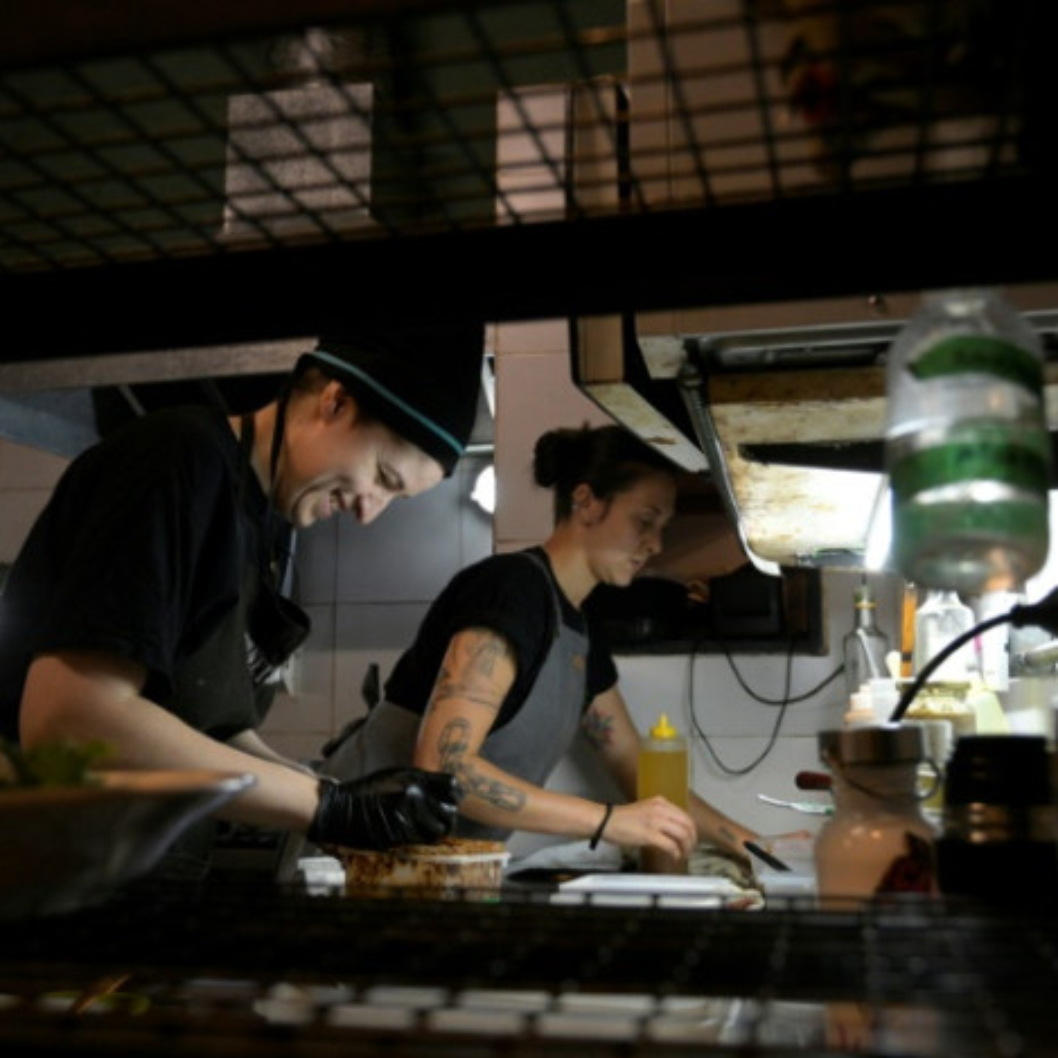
The plastic food container is at a depth of 1.63 m.
The jar with lid at (874, 817) is at a depth of 1.06 m.
Point (314, 400) is at a depth of 1.72 m.
Point (195, 569) is at a depth of 1.45 m.
Point (118, 253) is at a depth of 0.89 m.
Point (454, 373) is at a depth of 1.74 m.
